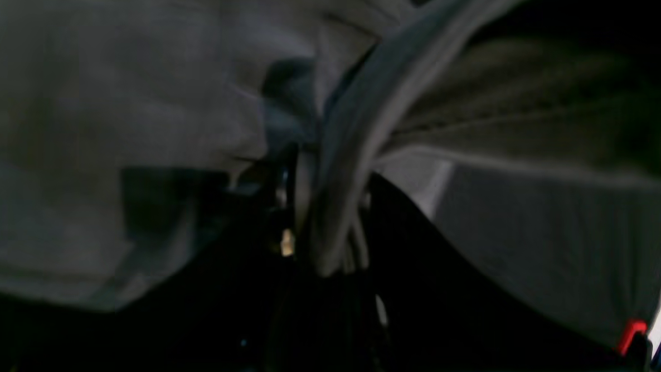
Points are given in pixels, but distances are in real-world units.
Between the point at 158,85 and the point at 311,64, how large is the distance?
0.070 metres

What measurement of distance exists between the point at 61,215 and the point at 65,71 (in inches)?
2.42

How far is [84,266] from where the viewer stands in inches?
5.62

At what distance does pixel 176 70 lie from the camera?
135mm

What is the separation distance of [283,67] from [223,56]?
0.027m

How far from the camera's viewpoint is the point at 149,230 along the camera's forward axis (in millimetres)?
147

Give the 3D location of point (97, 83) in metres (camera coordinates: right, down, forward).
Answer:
(-0.097, -0.043, 0.127)

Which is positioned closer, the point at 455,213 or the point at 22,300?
the point at 22,300

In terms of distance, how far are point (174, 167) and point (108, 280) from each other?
65 millimetres

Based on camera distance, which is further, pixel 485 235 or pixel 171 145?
pixel 485 235

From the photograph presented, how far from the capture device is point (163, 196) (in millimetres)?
145

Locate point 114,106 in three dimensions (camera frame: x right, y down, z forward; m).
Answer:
(-0.092, -0.034, 0.131)

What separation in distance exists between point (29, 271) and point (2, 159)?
0.051 meters

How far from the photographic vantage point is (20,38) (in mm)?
116

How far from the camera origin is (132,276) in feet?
0.493

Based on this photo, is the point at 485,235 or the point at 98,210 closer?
the point at 98,210

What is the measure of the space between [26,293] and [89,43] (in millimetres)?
116

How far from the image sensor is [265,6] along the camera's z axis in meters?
0.139

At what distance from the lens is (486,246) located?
0.708 ft

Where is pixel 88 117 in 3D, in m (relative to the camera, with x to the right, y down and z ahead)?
(-0.102, -0.029, 0.129)

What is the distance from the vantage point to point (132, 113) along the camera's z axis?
0.438 ft
